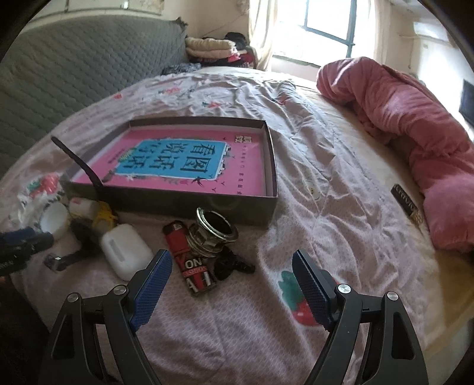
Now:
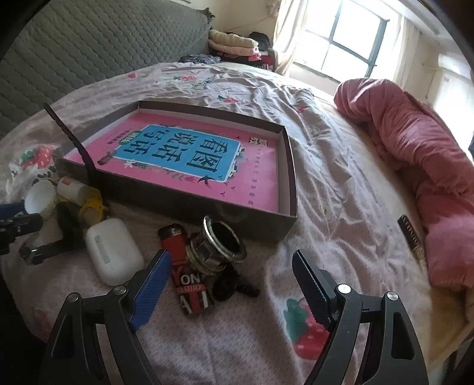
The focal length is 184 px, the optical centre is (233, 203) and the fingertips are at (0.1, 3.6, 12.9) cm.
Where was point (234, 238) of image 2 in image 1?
[226, 223]
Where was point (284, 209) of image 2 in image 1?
[269, 193]
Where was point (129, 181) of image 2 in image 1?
[132, 192]
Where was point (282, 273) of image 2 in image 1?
[273, 248]
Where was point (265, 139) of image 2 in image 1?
[249, 136]
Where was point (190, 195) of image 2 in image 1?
[186, 195]
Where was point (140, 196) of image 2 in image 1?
[144, 202]
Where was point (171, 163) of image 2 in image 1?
[167, 170]
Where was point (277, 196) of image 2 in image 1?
[263, 184]
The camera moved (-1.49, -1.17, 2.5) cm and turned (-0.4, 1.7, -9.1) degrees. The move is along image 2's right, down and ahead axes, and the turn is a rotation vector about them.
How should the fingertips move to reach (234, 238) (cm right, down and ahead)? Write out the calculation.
Same point in image 1: (226, 223)
Lens distortion: small
Without the rotation = (226, 223) rotated by (0.4, -1.7, 9.1) degrees = (218, 220)
Parallax in y = 220 - 238 = -18 px
Pixels from centre = 220 - 203 = 17 px
Depth = (focal length * move down - pixels from centre * move ahead) / parallax = (184 * (-1.17) - 17 * 2.5) / (-18) = (-215.28 - 42.5) / (-18) = -257.78 / (-18) = 14.3 cm
Right of the camera = (x - centre x) * depth / focal length = (234 - 233) * 14.3 / 184 = 0.1 cm
Down from the camera = (y - centre y) * depth / focal length = (238 - 203) * 14.3 / 184 = 2.7 cm
From the fingertips = (right, down, depth) - fingertips = (0.1, 2.7, 14.3) - (0.1, 3.6, 12.9) = (0.0, -0.9, 1.4) cm
Would closing now pinch that exact spot? no
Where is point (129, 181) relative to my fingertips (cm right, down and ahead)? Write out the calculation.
Same point in image 1: (132, 192)
Lens distortion: too large to triangulate
Depth by eye: about 13.8 cm
Right of the camera: about -8.9 cm
Down from the camera: about -1.9 cm
From the fingertips = (right, down, depth) - fingertips = (-8.9, -1.9, 13.8) - (0.1, 3.6, 12.9) = (-9.0, -5.5, 0.9) cm
Would closing now pinch that exact spot? no
